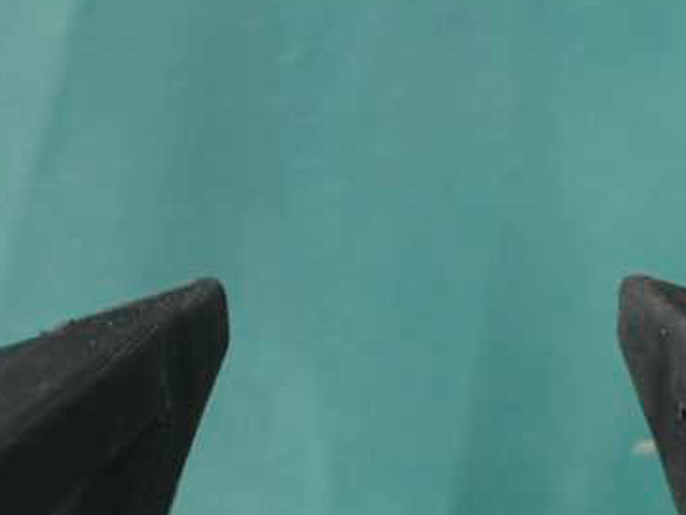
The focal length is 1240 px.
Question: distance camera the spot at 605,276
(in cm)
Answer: 24.3 cm.

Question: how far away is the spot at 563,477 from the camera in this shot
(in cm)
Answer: 23.1 cm.

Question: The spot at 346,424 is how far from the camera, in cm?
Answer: 23.2 cm.

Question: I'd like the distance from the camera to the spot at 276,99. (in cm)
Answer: 25.0 cm.

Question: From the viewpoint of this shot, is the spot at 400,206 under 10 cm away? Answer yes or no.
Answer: No.

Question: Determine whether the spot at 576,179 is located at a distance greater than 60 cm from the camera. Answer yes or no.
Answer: No.

